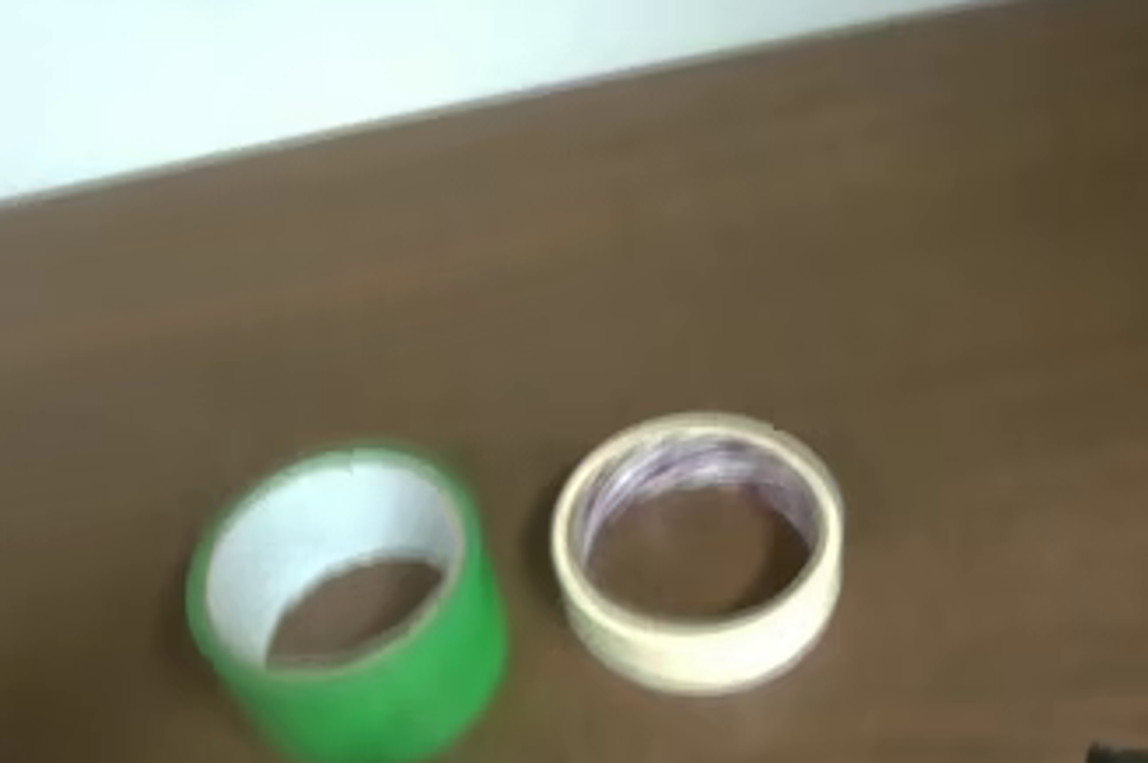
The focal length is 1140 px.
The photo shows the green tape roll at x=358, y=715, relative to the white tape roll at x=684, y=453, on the left.
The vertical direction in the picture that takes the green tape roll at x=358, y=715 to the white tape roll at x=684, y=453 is up.
